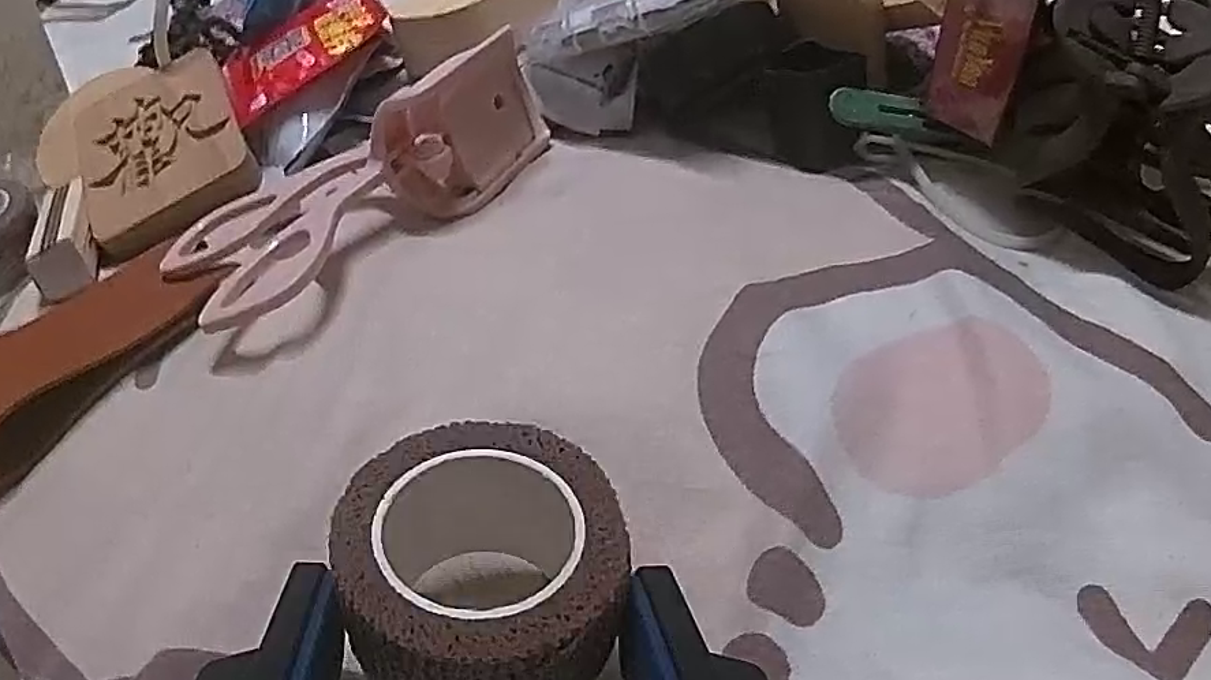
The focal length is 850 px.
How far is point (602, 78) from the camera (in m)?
0.244
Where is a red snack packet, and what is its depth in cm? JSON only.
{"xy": [351, 17], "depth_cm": 28.8}
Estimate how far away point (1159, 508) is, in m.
0.115
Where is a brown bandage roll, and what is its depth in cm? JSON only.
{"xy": [479, 541], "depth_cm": 12.5}
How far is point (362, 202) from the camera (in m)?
0.254
